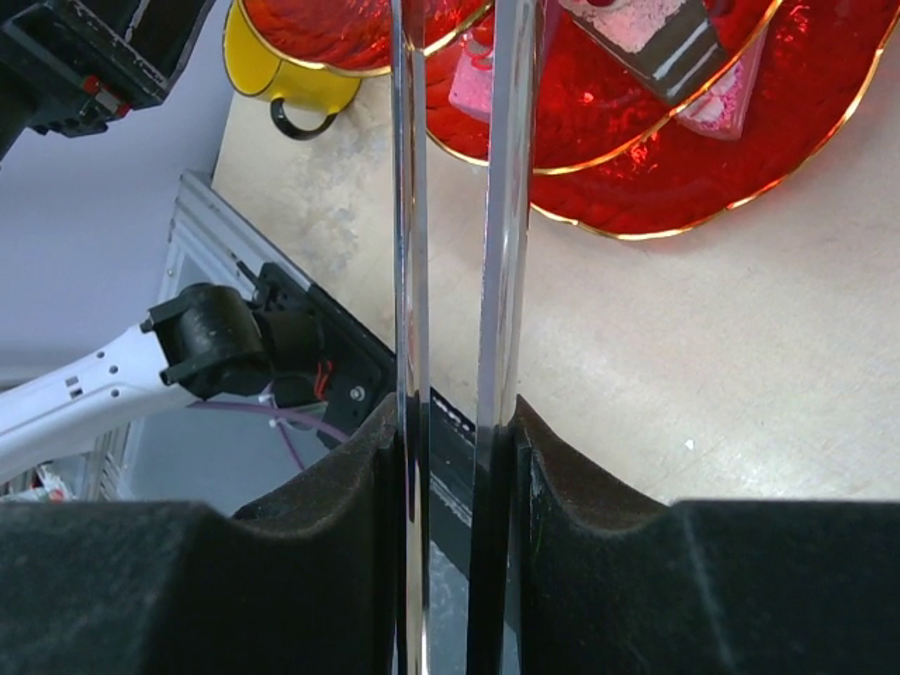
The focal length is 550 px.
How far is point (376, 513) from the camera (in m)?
0.080
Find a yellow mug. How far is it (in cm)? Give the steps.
Position in the image: (260, 73)
Opposite edges: (224, 44), (336, 116)
Size in pixels = √((336 − 224)² + (116 − 44)²) = 133 px
Actual size ≈ 10.7 cm
Distance from the camera = focal length × actual size / size in pixels = 550 × 10.7 / 133 = 44.2 cm
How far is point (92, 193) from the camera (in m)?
0.609
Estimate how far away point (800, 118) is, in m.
0.277
